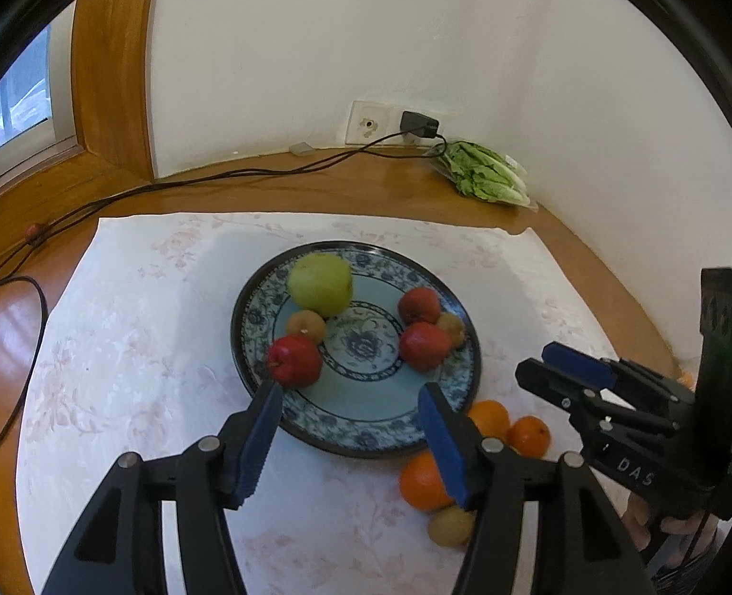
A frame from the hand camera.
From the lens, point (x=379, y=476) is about 0.145m away.
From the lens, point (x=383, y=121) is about 0.485m away.
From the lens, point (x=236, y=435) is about 0.074m away.
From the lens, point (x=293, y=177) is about 0.368m away.
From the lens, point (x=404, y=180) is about 0.437m away.
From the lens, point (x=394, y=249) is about 0.295m away.
